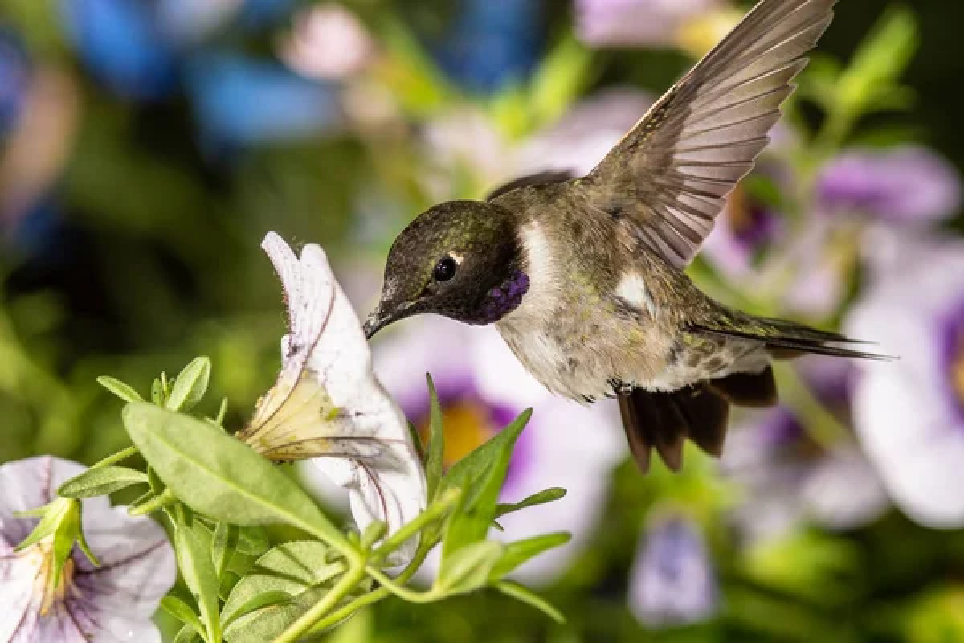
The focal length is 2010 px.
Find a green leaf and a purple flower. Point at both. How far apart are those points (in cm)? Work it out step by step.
Green leaf: pixel (222, 473), depth ≈ 25.0 cm
Purple flower: pixel (334, 401), depth ≈ 26.3 cm
Offset in the image plane ≈ 1.6 cm
Depth offset = 26.3 − 25.0 = 1.3 cm
Total distance = √(offset in the image plane² + depth offset²) = √(1.6² + 1.3²) = 2.1 cm
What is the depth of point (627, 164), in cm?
31.4
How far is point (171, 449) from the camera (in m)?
0.248
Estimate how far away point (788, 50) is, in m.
0.293
